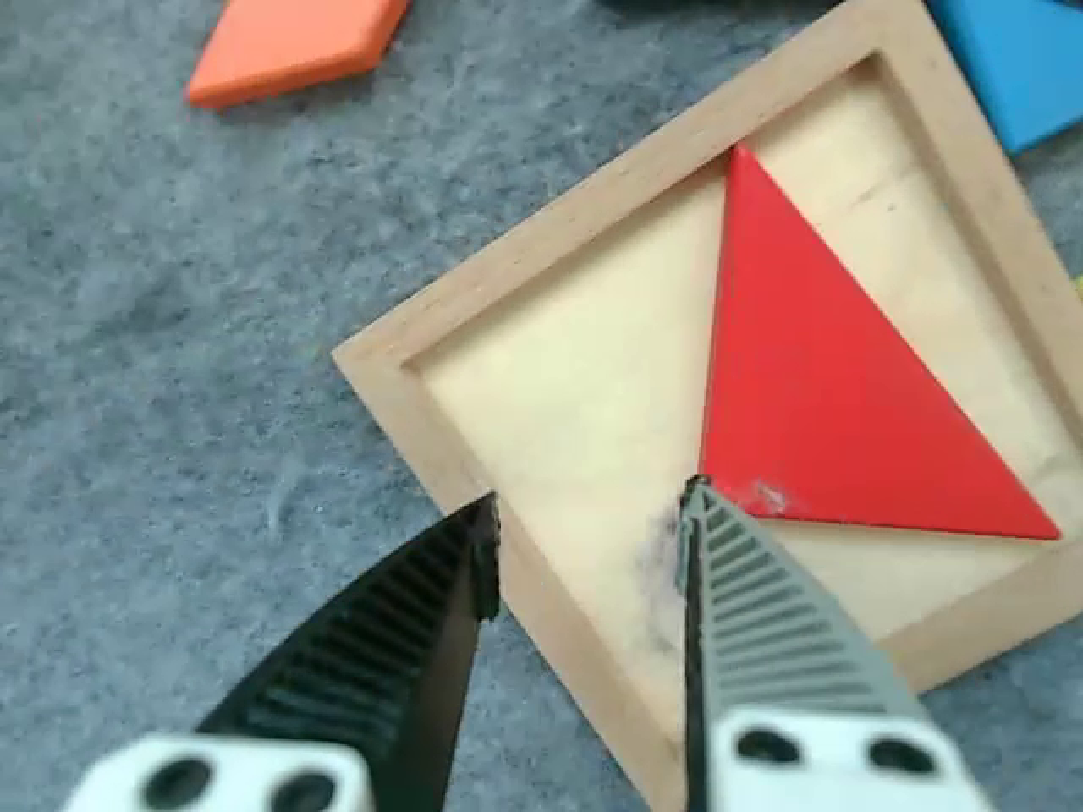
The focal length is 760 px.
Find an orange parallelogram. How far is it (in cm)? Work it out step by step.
Pixel: (296, 41)
Edges: (202, 54), (383, 54)
Span in pixels = 383 - 202 = 181 px
True span ~ 3.1 cm
Distance from the camera = focal length * true span / span in pixels = 760 * 3.1 / 181 = 13.0 cm
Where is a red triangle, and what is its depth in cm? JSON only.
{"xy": [830, 408], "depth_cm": 14.2}
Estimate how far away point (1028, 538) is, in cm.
14.6
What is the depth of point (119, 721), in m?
0.174
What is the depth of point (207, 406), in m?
0.158
